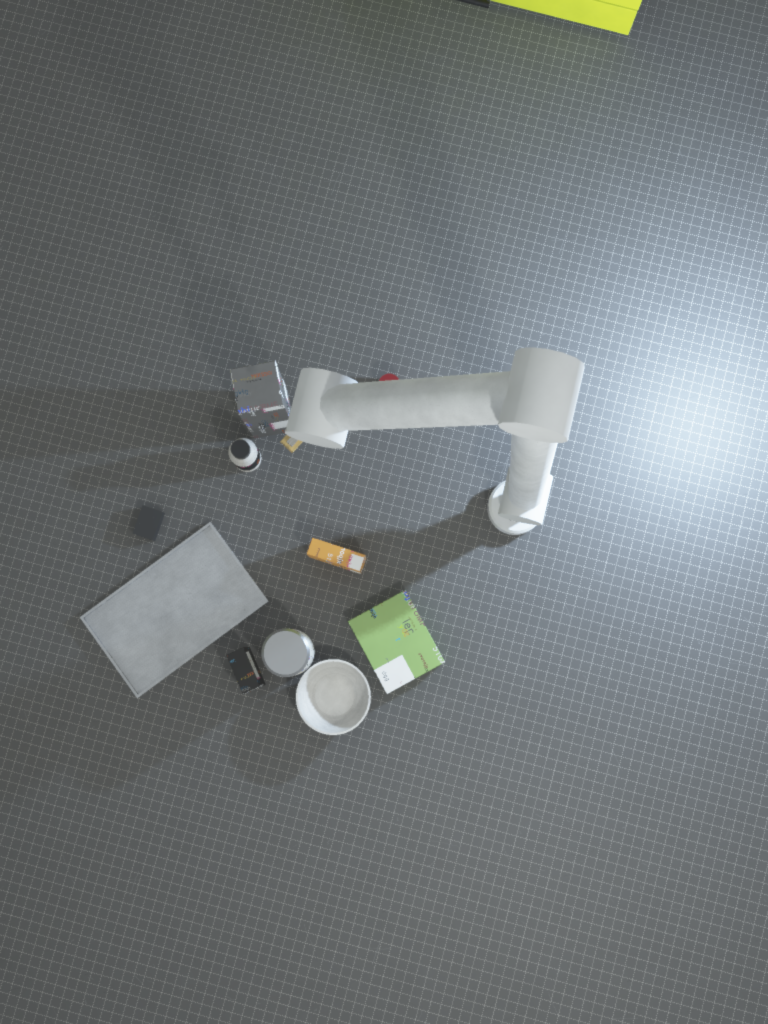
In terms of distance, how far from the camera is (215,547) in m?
1.877

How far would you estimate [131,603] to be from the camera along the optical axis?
6.127 feet

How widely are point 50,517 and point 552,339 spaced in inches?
34.62

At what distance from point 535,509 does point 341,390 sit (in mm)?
542

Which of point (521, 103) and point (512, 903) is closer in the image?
point (512, 903)

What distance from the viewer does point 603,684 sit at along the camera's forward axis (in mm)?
1851

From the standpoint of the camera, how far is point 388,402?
3.913 ft

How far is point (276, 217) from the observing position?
1.944m

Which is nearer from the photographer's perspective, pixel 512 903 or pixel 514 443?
pixel 514 443

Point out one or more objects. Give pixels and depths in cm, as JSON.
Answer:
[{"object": "tray", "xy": [174, 609], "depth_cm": 186.6}, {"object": "box", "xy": [336, 555], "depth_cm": 181.1}]

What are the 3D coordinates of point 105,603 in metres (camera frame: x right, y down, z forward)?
(-0.452, 0.148, 1.868)

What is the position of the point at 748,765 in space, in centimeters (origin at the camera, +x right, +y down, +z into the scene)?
(58.1, 40.4, 183.5)

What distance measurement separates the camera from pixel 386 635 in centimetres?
183.0

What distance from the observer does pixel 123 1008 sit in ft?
5.901

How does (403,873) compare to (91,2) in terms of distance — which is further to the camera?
(91,2)

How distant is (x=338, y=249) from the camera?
1936mm

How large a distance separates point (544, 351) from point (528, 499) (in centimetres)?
53.5

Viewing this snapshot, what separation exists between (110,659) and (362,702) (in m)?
0.411
